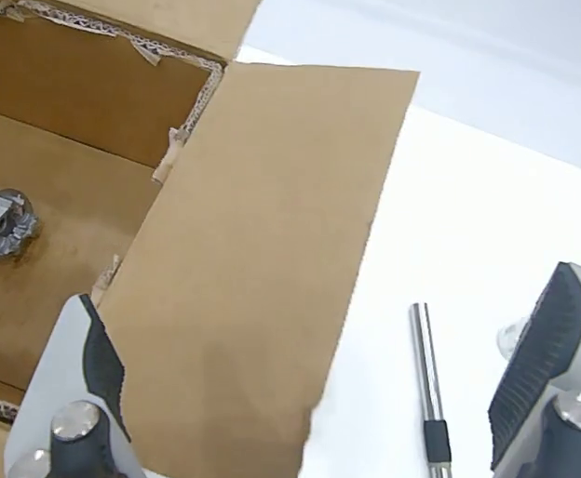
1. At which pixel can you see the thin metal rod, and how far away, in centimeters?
(433, 409), 36.0 centimetres
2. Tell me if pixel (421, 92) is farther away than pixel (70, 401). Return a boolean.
True
